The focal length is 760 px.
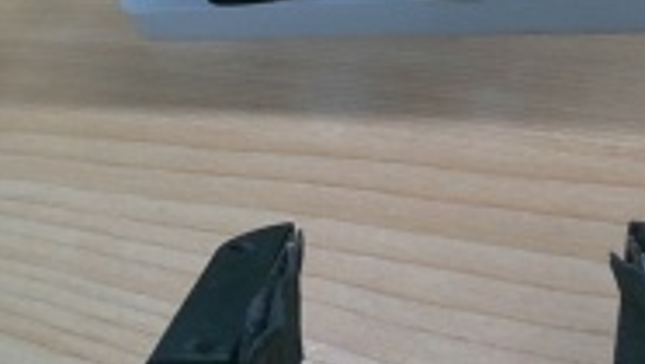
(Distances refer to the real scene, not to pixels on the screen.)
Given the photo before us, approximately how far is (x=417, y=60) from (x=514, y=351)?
0.357ft

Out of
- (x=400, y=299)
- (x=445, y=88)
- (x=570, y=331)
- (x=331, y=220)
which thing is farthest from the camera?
(x=445, y=88)

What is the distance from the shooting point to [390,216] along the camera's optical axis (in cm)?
18.5

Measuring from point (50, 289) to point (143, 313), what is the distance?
0.037 m

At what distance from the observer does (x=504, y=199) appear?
176 mm

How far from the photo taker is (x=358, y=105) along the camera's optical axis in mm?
223

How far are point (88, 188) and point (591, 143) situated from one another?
15.3 centimetres

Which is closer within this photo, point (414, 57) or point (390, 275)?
point (390, 275)

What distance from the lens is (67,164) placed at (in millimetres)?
259

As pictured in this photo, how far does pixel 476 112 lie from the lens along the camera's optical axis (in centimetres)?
20.1

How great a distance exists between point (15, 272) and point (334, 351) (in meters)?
0.112

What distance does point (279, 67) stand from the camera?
0.832 ft

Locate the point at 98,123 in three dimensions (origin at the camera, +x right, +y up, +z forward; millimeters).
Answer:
(-76, 20, 272)

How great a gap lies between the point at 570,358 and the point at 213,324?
89mm

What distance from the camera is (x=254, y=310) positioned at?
0.080 m

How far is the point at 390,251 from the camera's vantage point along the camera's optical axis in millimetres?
177

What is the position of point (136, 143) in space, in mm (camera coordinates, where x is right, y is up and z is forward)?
(-59, 12, 253)

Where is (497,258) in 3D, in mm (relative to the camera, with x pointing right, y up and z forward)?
(39, -17, 164)

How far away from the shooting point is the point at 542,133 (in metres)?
0.186

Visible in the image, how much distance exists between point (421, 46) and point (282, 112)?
47mm

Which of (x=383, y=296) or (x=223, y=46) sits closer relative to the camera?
(x=383, y=296)

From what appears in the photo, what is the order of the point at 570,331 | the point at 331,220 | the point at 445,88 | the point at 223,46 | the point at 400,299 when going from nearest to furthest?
the point at 570,331, the point at 400,299, the point at 331,220, the point at 445,88, the point at 223,46

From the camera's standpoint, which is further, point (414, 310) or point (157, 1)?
point (157, 1)
